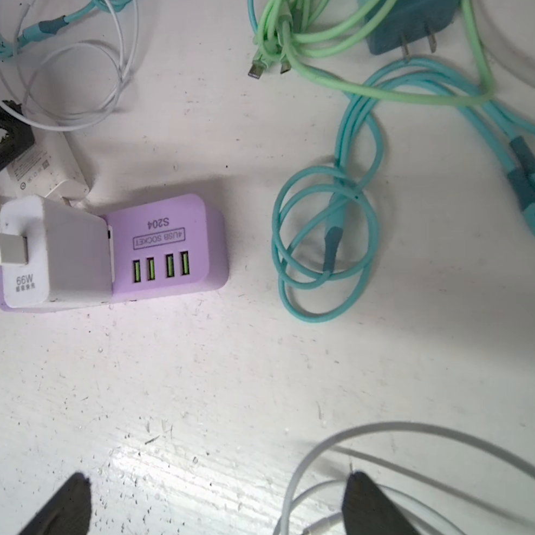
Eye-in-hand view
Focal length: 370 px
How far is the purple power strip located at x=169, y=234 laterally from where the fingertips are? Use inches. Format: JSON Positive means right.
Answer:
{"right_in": -1.0}
